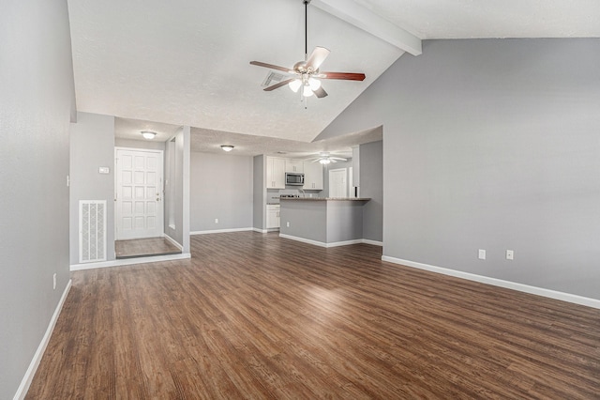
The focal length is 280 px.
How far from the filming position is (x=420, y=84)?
451 cm

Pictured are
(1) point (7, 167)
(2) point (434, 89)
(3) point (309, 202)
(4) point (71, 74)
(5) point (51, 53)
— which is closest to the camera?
(1) point (7, 167)

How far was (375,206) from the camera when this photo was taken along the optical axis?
269 inches

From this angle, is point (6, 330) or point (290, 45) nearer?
point (6, 330)

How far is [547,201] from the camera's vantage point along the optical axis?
328cm

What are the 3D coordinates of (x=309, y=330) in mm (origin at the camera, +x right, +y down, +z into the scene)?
(87, 1149, 2463)

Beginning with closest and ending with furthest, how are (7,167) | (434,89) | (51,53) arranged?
1. (7,167)
2. (51,53)
3. (434,89)

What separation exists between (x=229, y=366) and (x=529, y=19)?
4372mm

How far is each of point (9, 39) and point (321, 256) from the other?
4.87 metres

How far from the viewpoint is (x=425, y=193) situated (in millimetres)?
4473

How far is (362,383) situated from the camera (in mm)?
1765

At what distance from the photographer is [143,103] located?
468cm

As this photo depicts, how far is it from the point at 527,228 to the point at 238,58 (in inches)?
175

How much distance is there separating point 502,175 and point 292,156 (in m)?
6.49

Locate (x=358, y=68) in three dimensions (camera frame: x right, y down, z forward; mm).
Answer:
(1011, -2273, 4836)

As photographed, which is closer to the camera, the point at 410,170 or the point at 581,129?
the point at 581,129

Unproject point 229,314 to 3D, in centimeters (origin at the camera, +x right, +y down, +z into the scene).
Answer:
(-71, 115, 283)

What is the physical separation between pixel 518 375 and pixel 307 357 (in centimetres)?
141

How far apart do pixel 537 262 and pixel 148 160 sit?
814 cm

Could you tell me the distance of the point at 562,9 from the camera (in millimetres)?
2701

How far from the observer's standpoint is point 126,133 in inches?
251

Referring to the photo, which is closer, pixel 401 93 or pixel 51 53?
pixel 51 53

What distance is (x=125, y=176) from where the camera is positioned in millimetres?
7082
